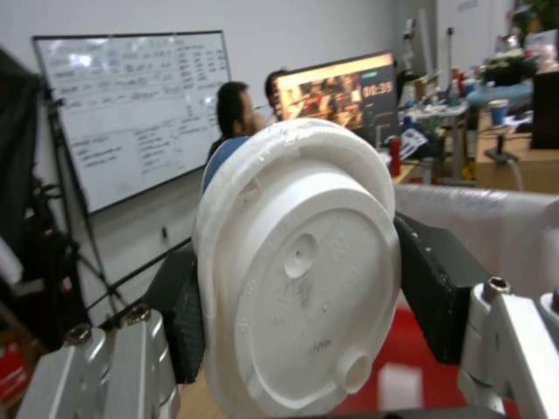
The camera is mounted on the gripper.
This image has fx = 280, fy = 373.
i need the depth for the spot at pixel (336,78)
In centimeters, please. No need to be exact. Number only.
133
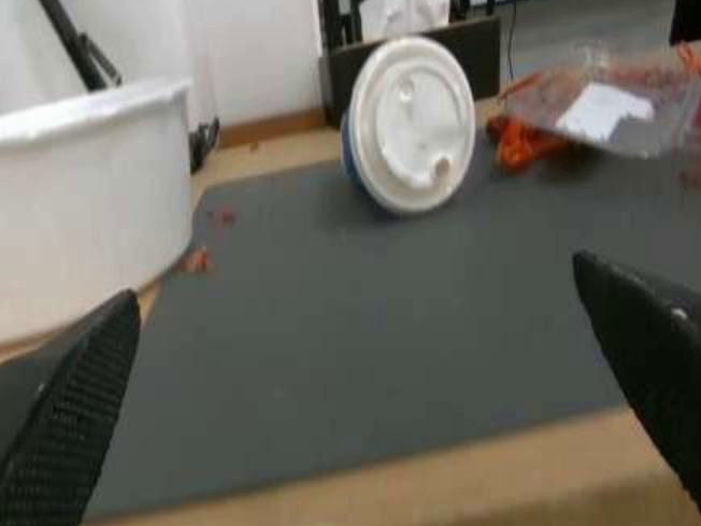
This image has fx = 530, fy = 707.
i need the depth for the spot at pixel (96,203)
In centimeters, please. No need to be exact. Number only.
29
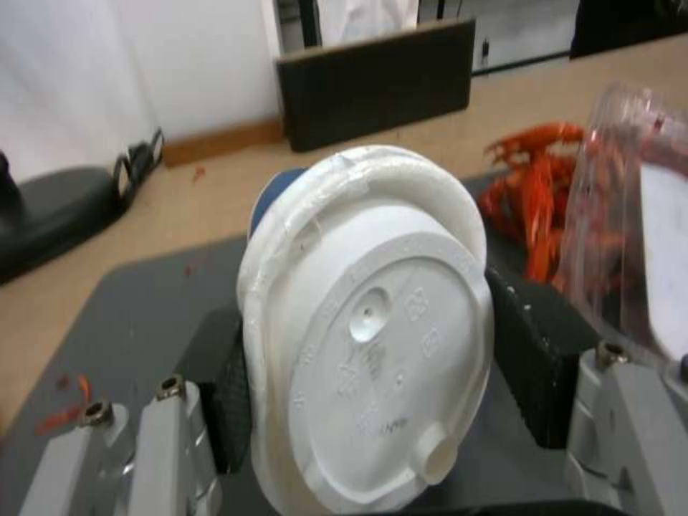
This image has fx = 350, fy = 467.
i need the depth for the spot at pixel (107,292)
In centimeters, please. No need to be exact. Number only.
26
